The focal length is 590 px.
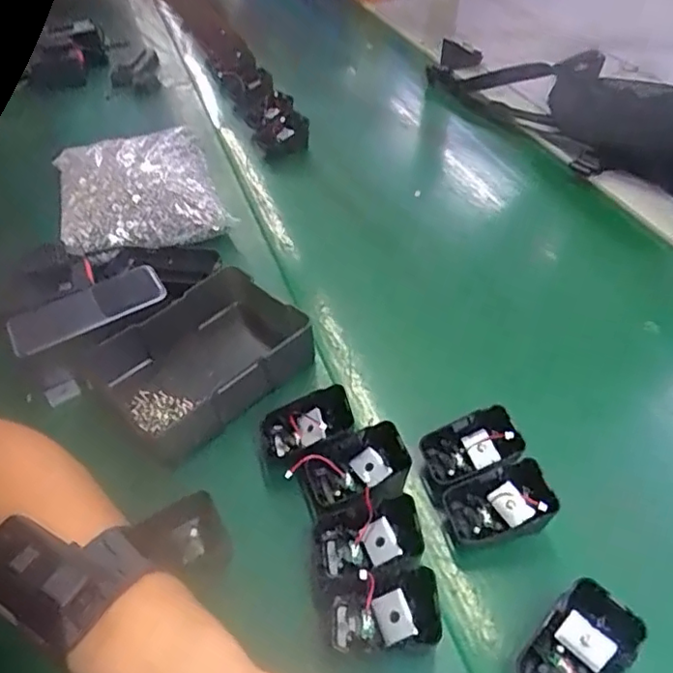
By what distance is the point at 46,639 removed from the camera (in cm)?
25.3

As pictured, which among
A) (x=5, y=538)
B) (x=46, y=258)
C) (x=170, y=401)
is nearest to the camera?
(x=5, y=538)

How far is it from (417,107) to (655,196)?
0.40 metres

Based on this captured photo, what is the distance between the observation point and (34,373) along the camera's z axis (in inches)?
19.87

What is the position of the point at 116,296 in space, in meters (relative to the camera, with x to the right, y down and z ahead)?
(-0.191, -0.035, 0.514)

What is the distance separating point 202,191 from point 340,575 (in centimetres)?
42.8

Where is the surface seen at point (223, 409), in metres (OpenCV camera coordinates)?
(-0.089, 0.058, 0.466)

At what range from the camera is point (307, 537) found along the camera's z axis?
1.360 ft

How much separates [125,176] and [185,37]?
0.50 m

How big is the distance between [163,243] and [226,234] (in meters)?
0.07

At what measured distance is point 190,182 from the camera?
641 mm

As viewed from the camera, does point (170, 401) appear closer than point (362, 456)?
No

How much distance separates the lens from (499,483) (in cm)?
40.9

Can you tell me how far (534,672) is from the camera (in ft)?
1.12

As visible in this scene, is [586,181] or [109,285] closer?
[109,285]

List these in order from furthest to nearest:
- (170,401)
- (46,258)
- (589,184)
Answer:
1. (589,184)
2. (46,258)
3. (170,401)

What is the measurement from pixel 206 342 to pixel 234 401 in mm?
98

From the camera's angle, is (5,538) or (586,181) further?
(586,181)

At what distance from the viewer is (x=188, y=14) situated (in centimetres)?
101.8

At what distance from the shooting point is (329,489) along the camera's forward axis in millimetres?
423

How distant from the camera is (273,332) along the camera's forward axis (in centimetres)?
53.9

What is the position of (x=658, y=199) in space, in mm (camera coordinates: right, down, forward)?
(368, -156, 676)

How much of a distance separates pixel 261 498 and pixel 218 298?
217mm
